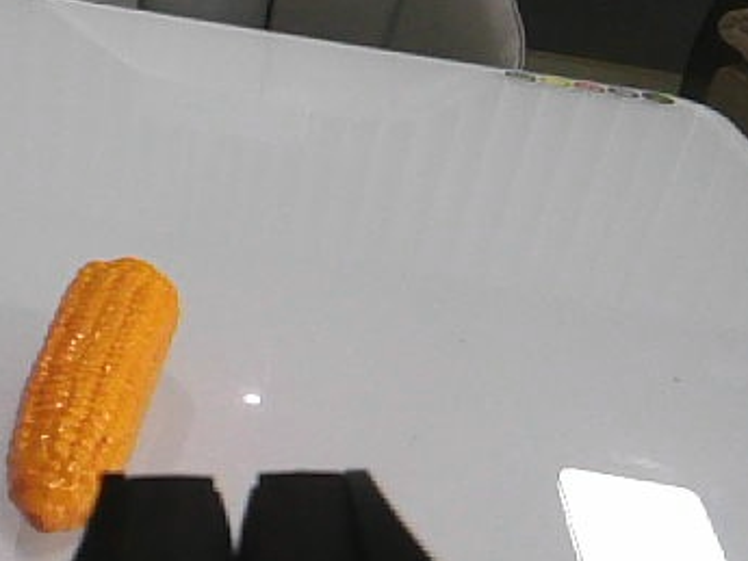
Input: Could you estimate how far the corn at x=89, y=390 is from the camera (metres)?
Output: Roughly 0.357 m.
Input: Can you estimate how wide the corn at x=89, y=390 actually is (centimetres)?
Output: 4.2 cm or so.
